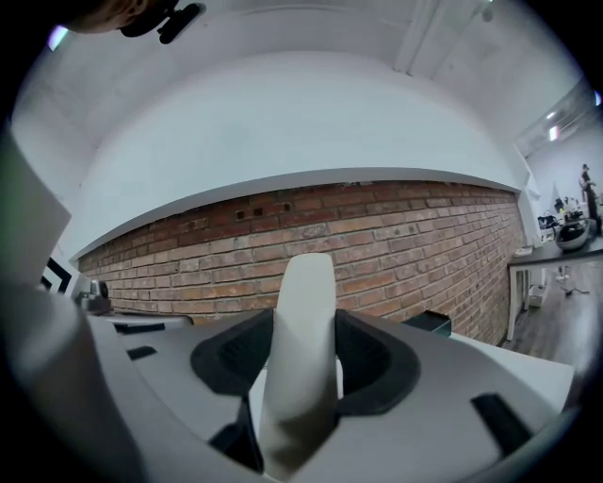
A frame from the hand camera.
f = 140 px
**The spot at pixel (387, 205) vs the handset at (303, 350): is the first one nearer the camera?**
No.

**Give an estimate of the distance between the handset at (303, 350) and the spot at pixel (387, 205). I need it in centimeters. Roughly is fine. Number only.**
67

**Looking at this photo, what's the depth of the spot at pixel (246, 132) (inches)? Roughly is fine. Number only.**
19

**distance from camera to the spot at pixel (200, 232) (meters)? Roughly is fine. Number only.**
0.55

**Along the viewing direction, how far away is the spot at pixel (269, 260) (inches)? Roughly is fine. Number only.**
21

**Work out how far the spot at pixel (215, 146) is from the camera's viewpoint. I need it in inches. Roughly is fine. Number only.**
18

